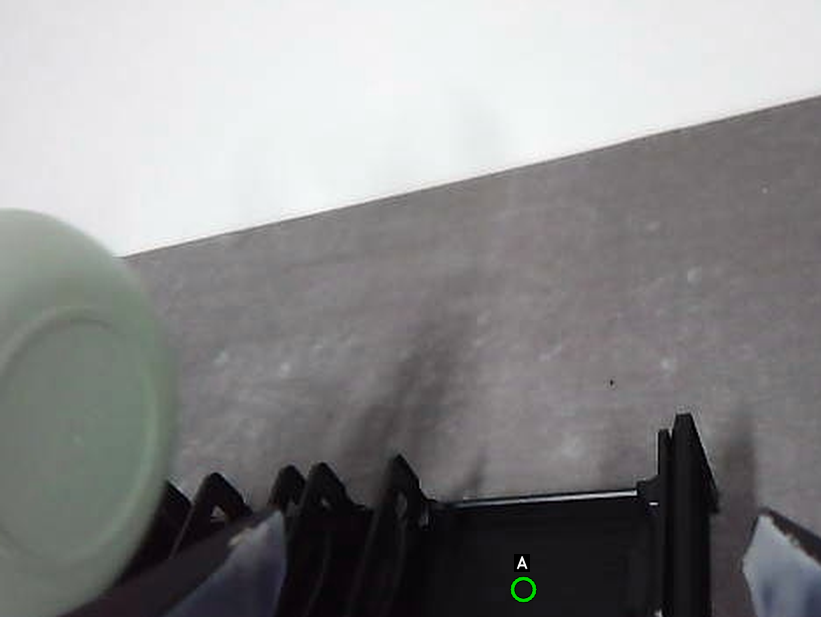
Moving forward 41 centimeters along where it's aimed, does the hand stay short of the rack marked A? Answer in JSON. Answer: {"answer": false}
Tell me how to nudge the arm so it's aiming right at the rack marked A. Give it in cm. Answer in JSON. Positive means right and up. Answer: {"right_cm": 0.3, "up_cm": -20.6}
